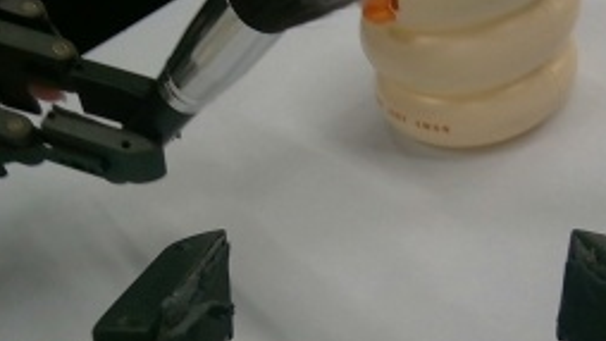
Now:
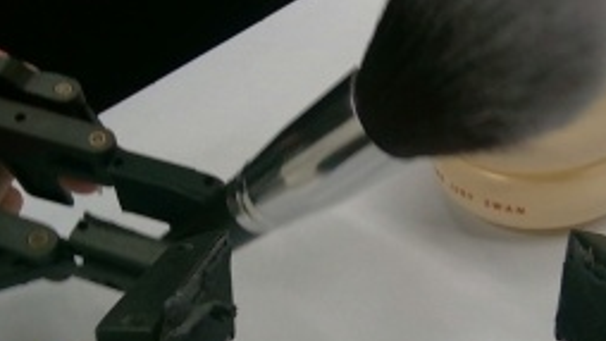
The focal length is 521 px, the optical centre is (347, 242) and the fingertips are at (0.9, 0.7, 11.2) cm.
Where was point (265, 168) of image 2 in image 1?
[181, 55]
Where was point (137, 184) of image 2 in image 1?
[93, 85]
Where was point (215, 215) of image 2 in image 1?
[154, 105]
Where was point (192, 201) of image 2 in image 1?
[135, 97]
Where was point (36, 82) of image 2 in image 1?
[6, 0]
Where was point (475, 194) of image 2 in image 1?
[408, 116]
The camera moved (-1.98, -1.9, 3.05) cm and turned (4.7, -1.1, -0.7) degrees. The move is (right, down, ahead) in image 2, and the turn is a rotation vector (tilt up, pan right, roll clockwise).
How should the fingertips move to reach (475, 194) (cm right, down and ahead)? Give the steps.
Same point in image 1: (408, 116)
Lens distortion: small
Without the rotation = (408, 116) rotated by (-4.7, 1.1, 0.7) degrees = (418, 161)
Parallax in x = 418 - 475 = -57 px
Pixels from centre = 418 - 347 = 71 px
Depth = (focal length * move right - pixels from centre * move ahead) / parallax = (521 * (-1.98) - 71 * 3.05) / (-57) = (-1031.58 - 216.55) / (-57) = -1248.13 / (-57) = 21.9 cm
Right of the camera = (x - centre x) * depth / focal length = (475 - 347) * 21.9 / 521 = 5.4 cm
Down from the camera = (y - centre y) * depth / focal length = (194 - 242) * 21.9 / 521 = -2.0 cm
From the fingertips = (right, down, depth) - fingertips = (5.4, -2.0, 21.9) - (0.9, 0.7, 11.2) = (4.5, -2.7, 10.7) cm
Between the fingers? no
